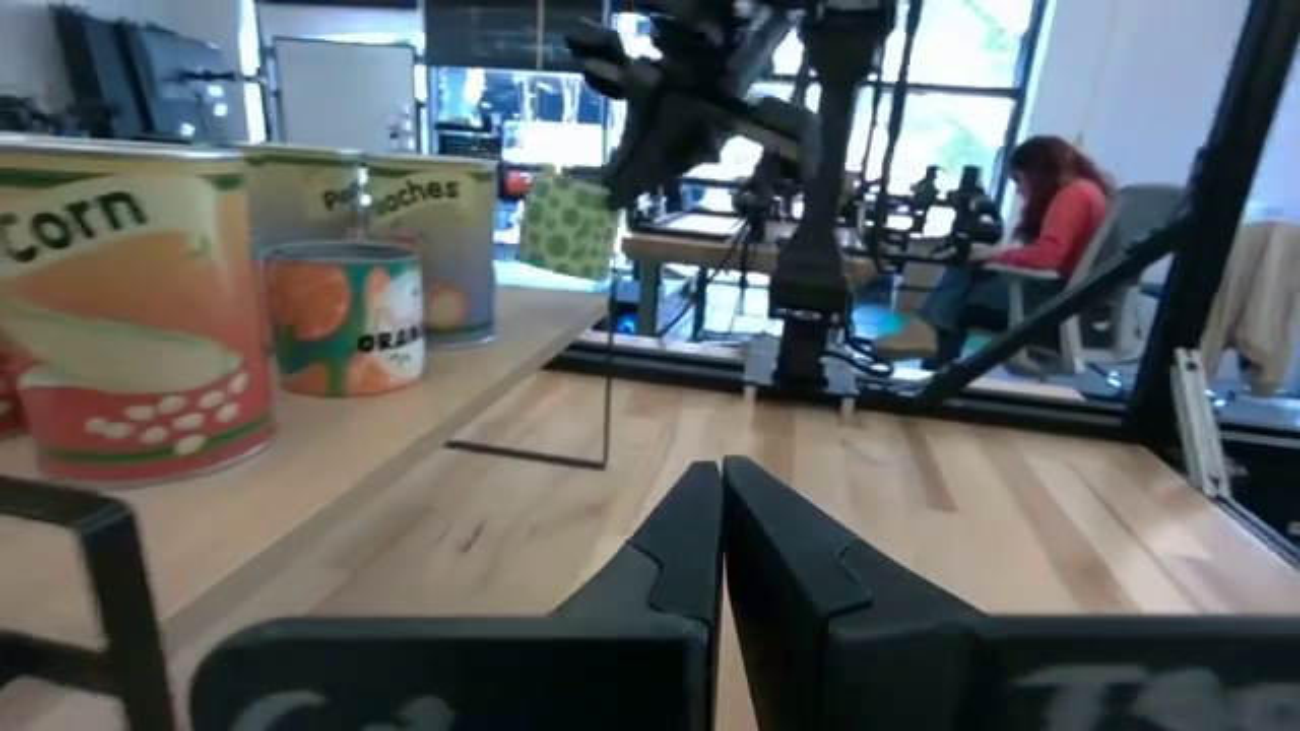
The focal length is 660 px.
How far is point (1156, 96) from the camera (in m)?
3.38
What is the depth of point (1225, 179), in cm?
60.4
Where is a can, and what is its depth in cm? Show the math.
Pixel: (128, 287)
Endpoints: (114, 144), (148, 480)
Span in pixels = √((148 - 114)² + (480 - 144)²) = 338 px
Physical span ≈ 9.7 cm
Distance = focal length × physical span / span in pixels = 660 × 9.7 / 338 = 18.9 cm
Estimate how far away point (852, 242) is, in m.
2.29
